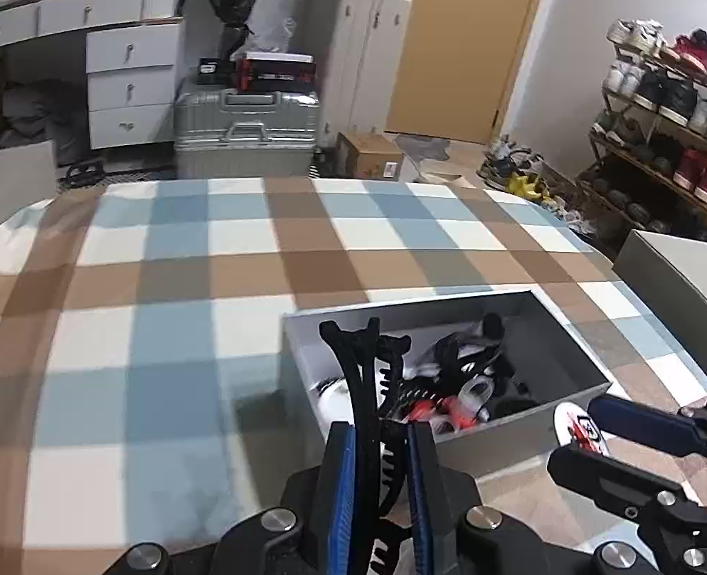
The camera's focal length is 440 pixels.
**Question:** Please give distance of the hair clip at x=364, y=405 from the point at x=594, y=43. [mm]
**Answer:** 2328 millimeters.

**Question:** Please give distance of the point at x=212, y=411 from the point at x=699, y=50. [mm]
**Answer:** 1747 millimeters.

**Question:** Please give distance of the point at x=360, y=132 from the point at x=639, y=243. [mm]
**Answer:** 1331 millimeters.

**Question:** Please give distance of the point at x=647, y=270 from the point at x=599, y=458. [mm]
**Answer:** 469 millimeters.

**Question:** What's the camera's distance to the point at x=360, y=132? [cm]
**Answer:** 166 centimeters.

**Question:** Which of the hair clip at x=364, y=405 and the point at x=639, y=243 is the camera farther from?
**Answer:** The point at x=639, y=243.

